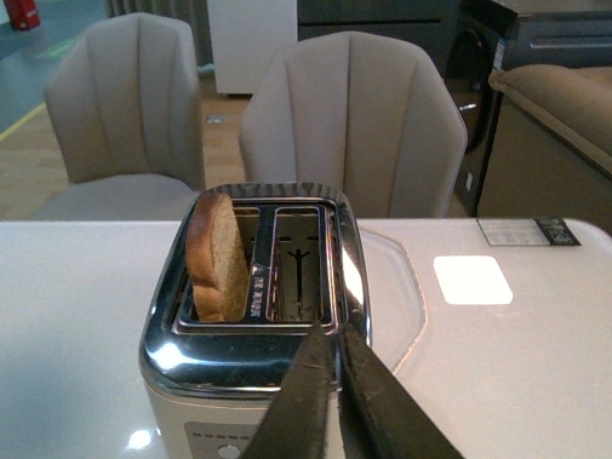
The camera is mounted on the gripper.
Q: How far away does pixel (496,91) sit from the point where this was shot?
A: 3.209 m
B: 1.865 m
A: B
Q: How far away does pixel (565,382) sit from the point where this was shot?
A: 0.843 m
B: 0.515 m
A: B
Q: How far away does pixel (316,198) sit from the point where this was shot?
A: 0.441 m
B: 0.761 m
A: A
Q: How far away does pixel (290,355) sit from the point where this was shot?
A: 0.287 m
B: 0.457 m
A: A
